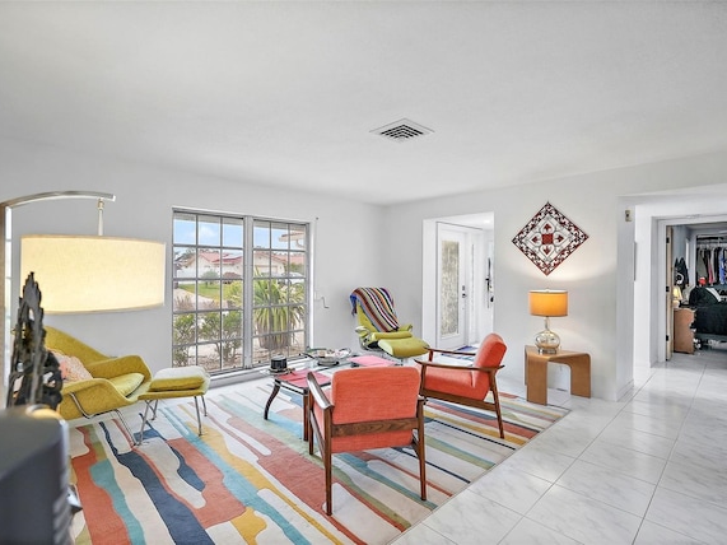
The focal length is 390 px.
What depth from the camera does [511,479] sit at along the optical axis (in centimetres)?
255

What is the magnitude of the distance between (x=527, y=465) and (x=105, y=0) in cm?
347

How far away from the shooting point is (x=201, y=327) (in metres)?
4.46

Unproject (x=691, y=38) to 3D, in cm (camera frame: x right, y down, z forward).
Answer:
(152, -108, 182)

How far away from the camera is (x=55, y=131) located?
298 cm

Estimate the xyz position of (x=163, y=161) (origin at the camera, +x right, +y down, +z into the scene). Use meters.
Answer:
(-1.93, -1.08, 3.75)

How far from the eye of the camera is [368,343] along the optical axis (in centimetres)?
508

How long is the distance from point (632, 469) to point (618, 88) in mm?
2475

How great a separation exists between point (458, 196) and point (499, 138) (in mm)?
2305

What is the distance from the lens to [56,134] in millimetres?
3036

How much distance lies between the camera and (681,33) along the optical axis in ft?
5.85

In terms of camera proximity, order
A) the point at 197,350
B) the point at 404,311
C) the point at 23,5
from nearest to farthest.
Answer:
the point at 23,5 < the point at 197,350 < the point at 404,311

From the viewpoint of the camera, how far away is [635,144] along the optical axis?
329cm

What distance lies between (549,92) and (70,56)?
260 cm

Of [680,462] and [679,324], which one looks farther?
[679,324]

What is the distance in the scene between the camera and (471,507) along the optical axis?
2.26 m

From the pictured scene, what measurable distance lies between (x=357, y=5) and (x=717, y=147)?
355cm

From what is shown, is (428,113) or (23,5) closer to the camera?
(23,5)

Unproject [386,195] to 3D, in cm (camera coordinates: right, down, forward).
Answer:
(32, -108, 546)

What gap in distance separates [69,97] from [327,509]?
2.91 m

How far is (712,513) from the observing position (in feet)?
7.26

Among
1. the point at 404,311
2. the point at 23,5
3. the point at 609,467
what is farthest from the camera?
the point at 404,311

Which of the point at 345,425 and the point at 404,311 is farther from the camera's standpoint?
the point at 404,311
